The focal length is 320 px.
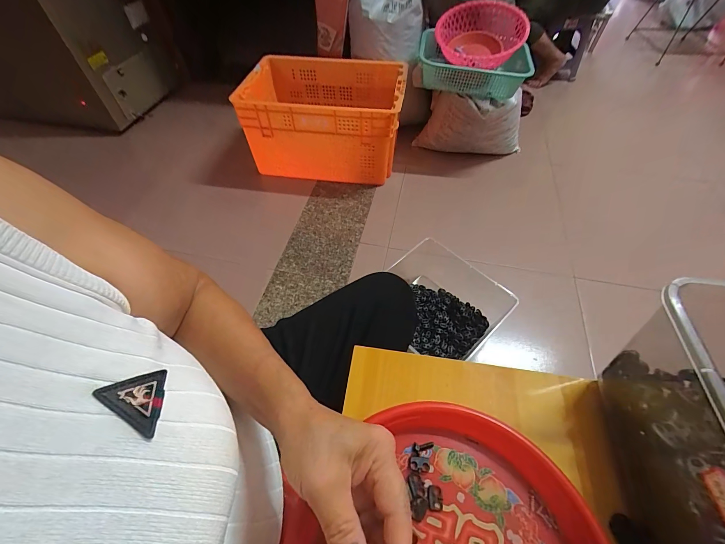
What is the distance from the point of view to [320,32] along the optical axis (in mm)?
1325

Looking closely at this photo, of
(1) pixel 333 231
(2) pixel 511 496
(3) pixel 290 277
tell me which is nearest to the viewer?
(2) pixel 511 496

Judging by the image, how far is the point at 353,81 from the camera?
1311 mm

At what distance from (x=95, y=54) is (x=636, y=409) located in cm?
198.2

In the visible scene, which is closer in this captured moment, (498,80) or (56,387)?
(56,387)

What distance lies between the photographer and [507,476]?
0.918 ft

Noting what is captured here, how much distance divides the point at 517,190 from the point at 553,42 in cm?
150.5

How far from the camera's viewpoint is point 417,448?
29.0 centimetres

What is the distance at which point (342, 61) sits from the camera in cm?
128.0

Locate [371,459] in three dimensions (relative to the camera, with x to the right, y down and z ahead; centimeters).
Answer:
(0.6, 12.1, 20.6)

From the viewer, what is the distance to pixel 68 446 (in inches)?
5.61

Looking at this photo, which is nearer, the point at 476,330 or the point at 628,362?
the point at 628,362

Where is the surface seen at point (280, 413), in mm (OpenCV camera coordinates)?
(-61, 104, 234)

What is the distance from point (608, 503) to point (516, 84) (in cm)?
140.5

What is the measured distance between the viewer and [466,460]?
0.942 feet

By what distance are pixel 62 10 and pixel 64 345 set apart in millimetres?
1748

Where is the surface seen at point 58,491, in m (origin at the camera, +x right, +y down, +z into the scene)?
(-0.130, 0.094, 0.136)

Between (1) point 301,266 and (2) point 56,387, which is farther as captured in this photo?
(1) point 301,266

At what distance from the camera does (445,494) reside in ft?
0.895

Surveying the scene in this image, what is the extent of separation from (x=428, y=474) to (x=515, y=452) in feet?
0.259

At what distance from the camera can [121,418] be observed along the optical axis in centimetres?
16.3

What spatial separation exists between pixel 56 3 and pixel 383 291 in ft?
5.477

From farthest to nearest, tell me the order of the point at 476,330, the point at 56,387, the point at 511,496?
the point at 476,330, the point at 511,496, the point at 56,387
